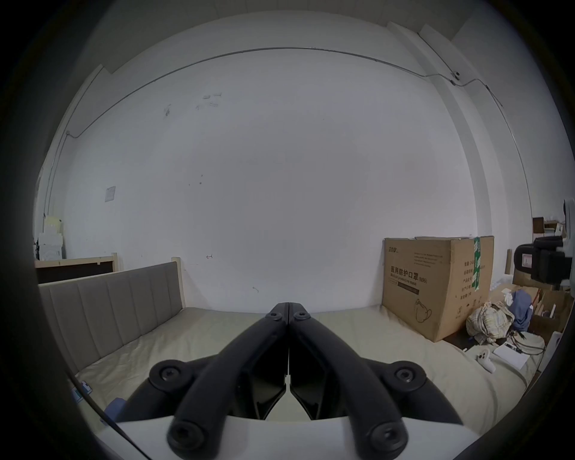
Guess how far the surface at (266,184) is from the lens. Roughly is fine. 1.14 m
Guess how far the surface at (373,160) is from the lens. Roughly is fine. 1.13 m
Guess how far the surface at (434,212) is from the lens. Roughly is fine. 1.11 m
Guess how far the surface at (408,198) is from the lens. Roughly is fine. 1.12 m
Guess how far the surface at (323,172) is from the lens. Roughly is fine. 1.14 m
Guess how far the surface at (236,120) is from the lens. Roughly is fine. 1.16 m
